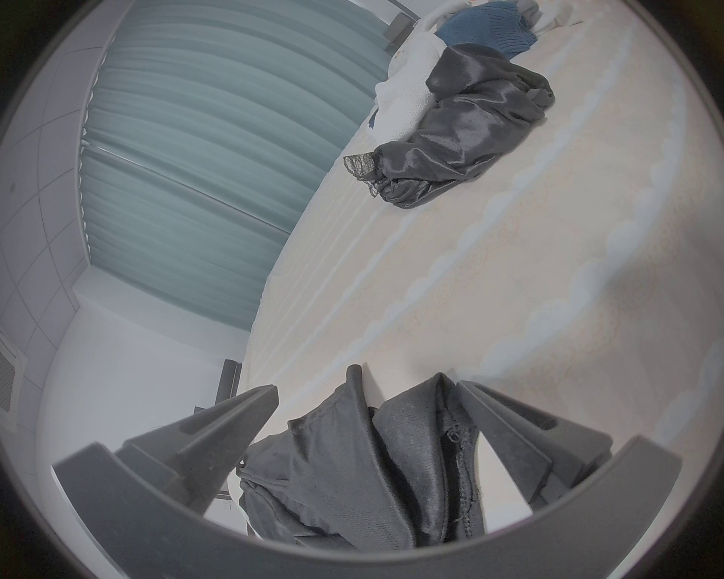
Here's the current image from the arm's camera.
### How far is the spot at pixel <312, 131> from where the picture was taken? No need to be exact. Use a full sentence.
From the viewpoint of this photo, the spot at pixel <312, 131> is 111 centimeters away.

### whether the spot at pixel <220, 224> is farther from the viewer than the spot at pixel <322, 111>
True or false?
True.

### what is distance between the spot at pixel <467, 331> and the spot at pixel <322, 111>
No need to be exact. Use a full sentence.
The distance separating the spot at pixel <467, 331> and the spot at pixel <322, 111> is roughly 157 centimeters.

